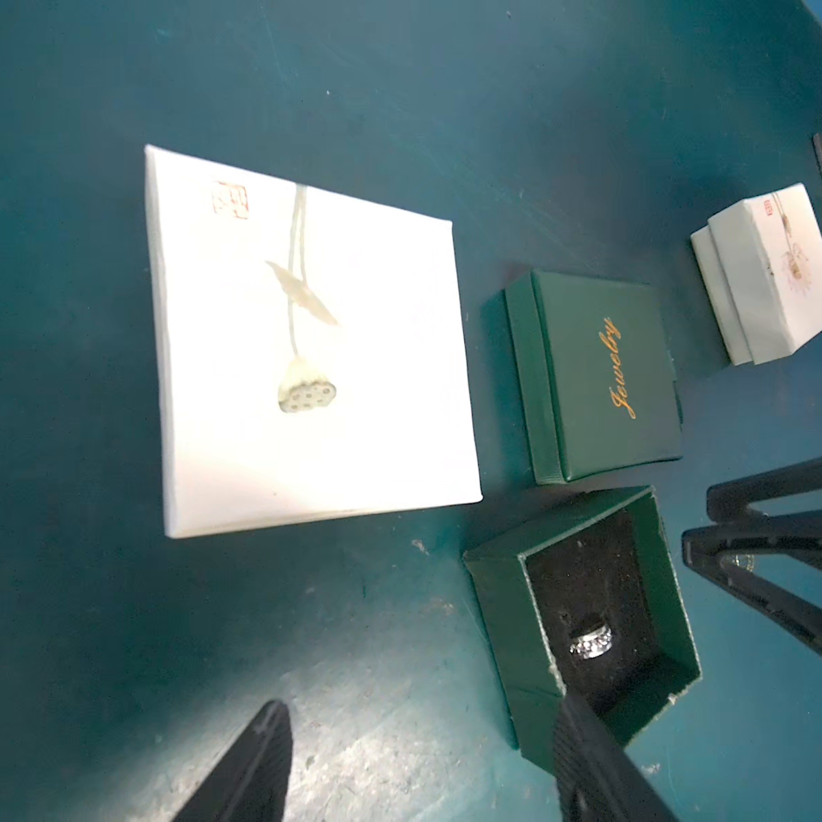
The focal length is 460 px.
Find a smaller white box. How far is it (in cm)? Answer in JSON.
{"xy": [762, 252], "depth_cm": 25.6}
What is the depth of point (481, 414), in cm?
19.1
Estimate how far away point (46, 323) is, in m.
0.124
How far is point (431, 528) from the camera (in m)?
0.174
